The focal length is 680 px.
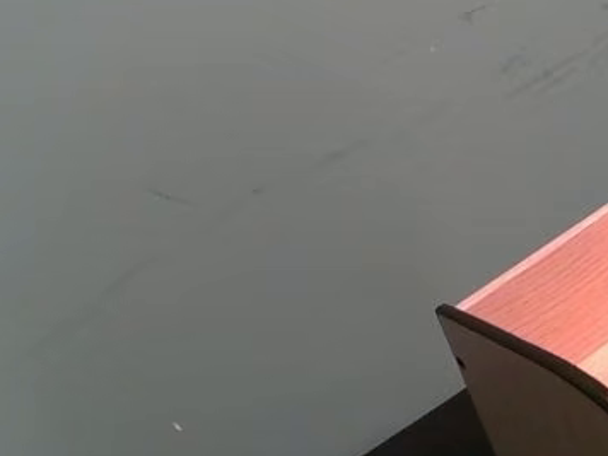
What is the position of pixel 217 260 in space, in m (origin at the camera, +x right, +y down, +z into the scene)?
(-0.049, 0.018, 0.396)

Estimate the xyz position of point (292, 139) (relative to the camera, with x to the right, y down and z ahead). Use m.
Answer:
(-0.006, -0.051, 0.386)

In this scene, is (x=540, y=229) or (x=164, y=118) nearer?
(x=164, y=118)

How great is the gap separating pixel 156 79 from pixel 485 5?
0.652 feet

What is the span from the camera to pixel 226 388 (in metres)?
0.420

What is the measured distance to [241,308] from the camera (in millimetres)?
408

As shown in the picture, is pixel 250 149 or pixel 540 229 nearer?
pixel 250 149

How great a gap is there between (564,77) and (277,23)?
19.1 cm

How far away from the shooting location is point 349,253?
41.5cm

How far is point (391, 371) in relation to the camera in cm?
44.4

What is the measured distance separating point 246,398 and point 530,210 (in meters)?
0.216

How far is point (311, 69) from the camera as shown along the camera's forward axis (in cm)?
37.7

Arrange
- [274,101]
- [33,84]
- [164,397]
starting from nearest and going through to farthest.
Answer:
[33,84], [274,101], [164,397]

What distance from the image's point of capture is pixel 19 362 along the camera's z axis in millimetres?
387

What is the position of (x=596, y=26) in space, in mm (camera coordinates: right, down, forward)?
(190, -130, 411)

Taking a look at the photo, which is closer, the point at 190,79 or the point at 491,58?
the point at 190,79

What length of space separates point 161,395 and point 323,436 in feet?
0.351

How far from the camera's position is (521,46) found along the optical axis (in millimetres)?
402

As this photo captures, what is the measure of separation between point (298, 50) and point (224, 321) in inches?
6.43

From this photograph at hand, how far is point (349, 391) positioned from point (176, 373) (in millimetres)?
109

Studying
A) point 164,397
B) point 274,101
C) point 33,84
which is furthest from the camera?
point 164,397

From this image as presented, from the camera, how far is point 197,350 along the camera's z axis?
0.409m

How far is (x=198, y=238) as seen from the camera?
0.390 metres
